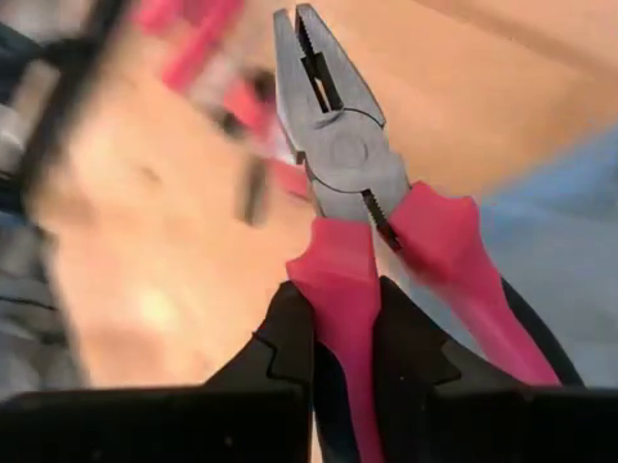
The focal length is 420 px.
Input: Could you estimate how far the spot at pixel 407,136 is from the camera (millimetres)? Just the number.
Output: 233
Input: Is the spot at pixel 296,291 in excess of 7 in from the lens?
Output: No.
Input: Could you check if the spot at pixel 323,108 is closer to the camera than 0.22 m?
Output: Yes.
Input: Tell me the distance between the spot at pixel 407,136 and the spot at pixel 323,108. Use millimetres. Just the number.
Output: 142
